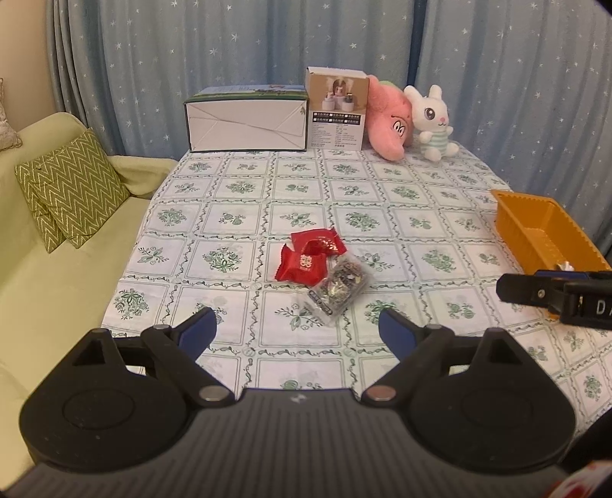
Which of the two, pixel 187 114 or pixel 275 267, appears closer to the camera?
pixel 275 267

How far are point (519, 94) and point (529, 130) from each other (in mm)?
135

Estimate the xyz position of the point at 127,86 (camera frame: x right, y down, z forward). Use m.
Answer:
(-0.723, -0.662, 0.924)

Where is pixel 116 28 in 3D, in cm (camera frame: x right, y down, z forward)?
(-74.9, -88.0, 74.2)

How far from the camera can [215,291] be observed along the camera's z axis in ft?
1.071

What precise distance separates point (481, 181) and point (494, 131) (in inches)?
15.60

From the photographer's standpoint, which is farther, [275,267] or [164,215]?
[164,215]

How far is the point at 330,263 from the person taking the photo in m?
0.367

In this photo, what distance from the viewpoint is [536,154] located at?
2.423ft

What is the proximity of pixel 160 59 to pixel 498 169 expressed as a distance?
134.9 cm

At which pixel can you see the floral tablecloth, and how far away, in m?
[383, 199], 0.485 m

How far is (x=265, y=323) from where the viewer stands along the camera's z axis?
298mm

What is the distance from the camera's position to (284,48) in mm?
792

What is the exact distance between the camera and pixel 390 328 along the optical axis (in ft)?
0.393

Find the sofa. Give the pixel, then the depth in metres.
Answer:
[57,291], 0.683 metres

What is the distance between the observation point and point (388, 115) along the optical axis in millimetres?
609

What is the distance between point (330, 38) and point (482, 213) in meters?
0.682

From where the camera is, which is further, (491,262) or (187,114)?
(187,114)

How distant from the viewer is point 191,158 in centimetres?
59.2
